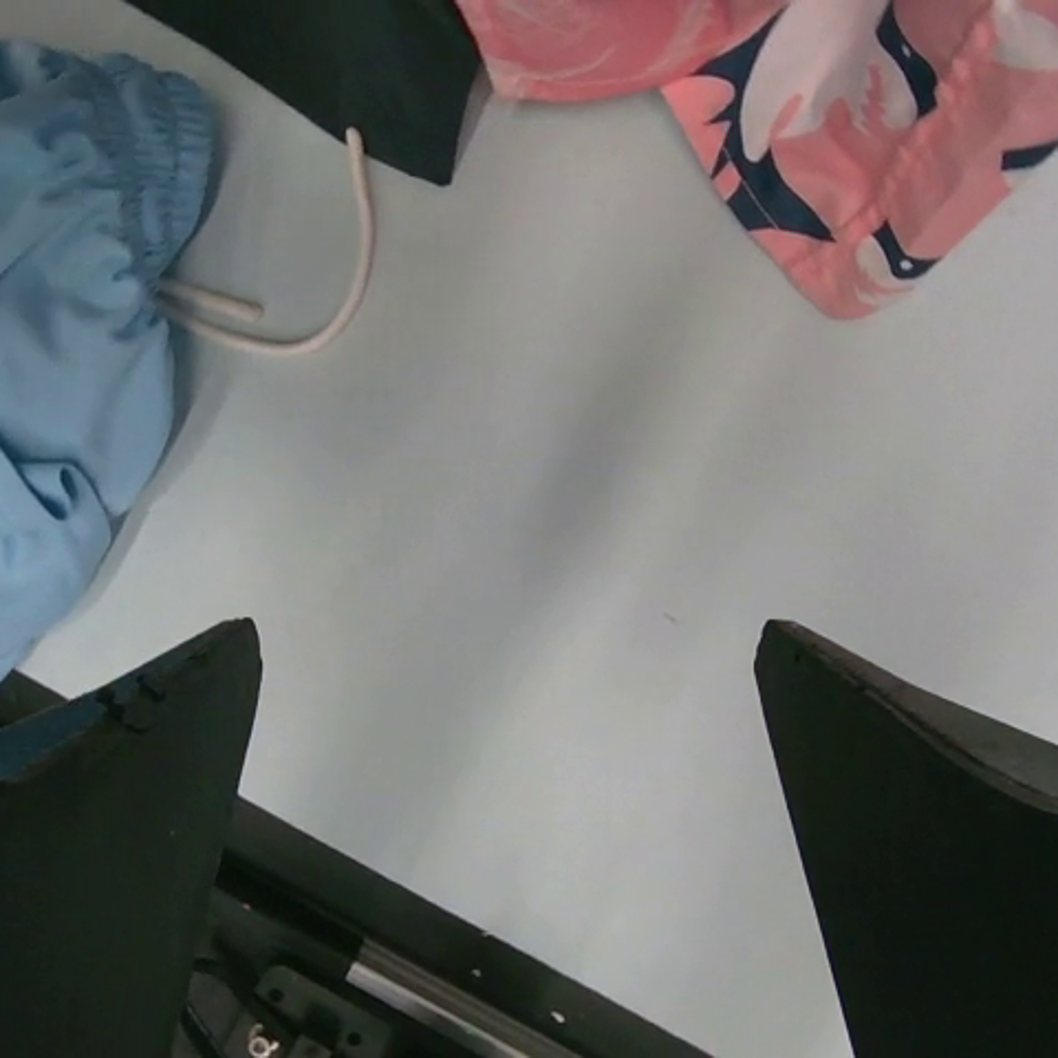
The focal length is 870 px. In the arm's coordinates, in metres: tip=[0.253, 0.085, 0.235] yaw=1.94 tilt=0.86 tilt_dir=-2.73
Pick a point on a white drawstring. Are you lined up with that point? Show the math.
White drawstring: pixel (203, 298)
Spot straight below the gripper: (539, 560)
Offset right in the image ~ -0.143 m
Offset up in the image ~ 0.114 m
Image right, in the arm's axes = (cos(yaw), sin(yaw)) = (cos(1.94), sin(1.94)) = (-0.361, 0.933)
Image up, in the arm's axes = (-sin(yaw), cos(yaw)) = (-0.933, -0.361)
Move = offset right * image right + offset up * image up = -0.143 * (-0.361, 0.933) + 0.114 * (-0.933, -0.361) = (-0.055, -0.175) m
New position = tip + move = (0.253, 0.085) + (-0.055, -0.175) = (0.198, -0.090) m
Distance to move = sqrt((-0.055)**2 + (-0.175)**2) = 0.183 m
Lined up (within 0.02 m)? 0.183 >= 0.02, so no
